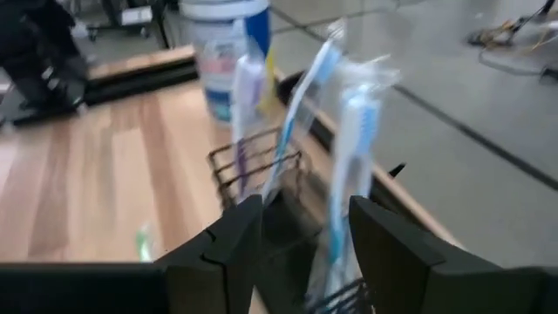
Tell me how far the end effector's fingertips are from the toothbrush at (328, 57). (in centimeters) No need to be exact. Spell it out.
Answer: Fourteen centimetres.
